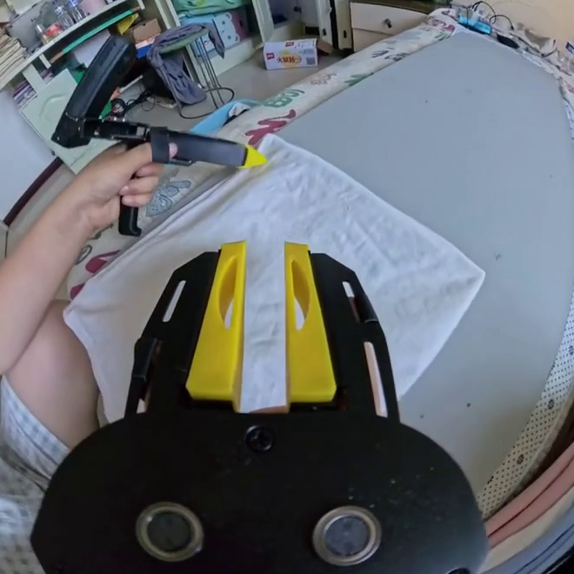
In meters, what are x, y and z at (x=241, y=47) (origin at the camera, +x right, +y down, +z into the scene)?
(-0.428, -2.524, 1.800)

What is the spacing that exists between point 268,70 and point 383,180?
2377 mm

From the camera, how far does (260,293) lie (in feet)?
0.976

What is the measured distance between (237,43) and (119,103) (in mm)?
1538

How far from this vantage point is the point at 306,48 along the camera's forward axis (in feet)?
5.001

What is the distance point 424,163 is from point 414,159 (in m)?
0.020

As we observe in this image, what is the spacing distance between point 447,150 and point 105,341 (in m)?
0.675

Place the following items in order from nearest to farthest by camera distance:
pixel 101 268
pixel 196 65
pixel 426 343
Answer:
1. pixel 426 343
2. pixel 101 268
3. pixel 196 65

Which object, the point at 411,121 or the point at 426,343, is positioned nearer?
the point at 426,343

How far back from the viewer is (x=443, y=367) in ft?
0.833

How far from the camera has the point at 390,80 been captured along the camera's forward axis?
0.497m

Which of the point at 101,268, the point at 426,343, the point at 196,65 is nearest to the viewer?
the point at 426,343

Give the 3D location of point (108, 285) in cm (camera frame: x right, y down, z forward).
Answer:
(-28.0, 0.6, 32.7)

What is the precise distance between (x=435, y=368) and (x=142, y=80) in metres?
3.402

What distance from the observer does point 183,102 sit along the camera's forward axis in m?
1.640

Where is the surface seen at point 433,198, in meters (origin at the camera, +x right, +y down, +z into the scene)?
(0.234, -0.130, 0.338)

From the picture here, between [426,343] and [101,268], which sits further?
[101,268]

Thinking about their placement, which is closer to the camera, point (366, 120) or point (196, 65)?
point (366, 120)

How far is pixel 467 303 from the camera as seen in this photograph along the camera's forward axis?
10.39 inches

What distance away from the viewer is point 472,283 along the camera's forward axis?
0.269 m

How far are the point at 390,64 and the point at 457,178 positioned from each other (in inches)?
22.05

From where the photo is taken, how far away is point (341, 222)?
0.317 meters

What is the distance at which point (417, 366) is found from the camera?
24.8cm
